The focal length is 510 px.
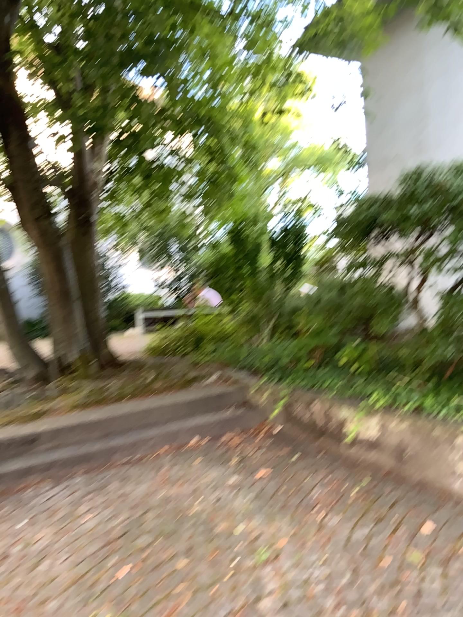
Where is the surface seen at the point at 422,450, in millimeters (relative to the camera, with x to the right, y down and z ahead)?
(1181, 919, 3156)

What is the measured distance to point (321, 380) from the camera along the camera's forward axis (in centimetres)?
413

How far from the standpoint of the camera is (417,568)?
6.82 feet

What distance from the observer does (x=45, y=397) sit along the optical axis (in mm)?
4660

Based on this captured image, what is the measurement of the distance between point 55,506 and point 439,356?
8.30 feet

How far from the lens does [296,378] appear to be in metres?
4.32

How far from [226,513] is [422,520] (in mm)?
978

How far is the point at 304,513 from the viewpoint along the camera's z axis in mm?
2635

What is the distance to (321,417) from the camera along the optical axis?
4164mm

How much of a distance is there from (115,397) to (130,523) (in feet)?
6.43

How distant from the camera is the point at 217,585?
210cm

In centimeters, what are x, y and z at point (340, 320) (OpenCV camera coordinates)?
(100, 17, 466)

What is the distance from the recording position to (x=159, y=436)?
13.1 feet

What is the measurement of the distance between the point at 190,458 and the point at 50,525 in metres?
1.07

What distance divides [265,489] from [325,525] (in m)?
0.54

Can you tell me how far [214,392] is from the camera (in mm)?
4648

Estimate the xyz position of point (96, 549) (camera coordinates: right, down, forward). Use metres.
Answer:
(-0.65, 1.21, 2.49)

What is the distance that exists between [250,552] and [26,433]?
7.36ft
